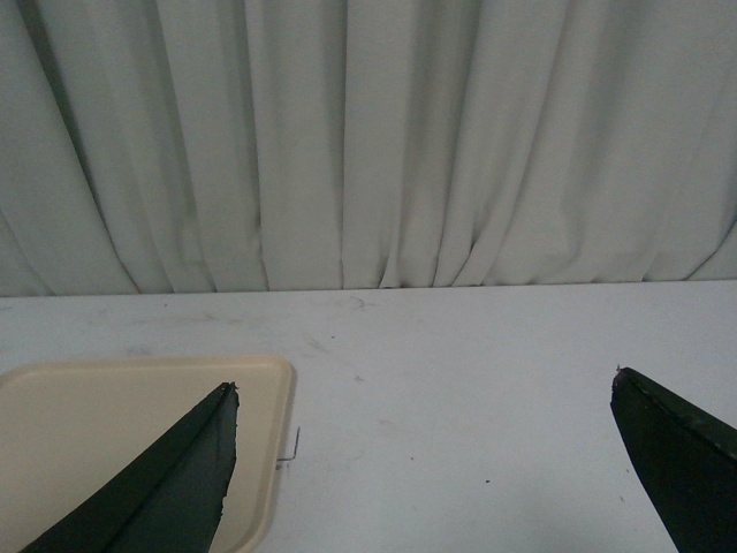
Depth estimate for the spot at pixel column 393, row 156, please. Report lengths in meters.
About 0.49 m from the camera.
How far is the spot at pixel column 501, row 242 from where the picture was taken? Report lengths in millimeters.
575 mm.
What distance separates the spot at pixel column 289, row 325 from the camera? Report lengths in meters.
Somewhere near 0.56 m.
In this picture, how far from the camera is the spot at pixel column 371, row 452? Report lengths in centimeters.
Estimated at 40 cm.
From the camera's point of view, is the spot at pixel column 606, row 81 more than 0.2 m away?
yes
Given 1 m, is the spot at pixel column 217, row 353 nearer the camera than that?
yes
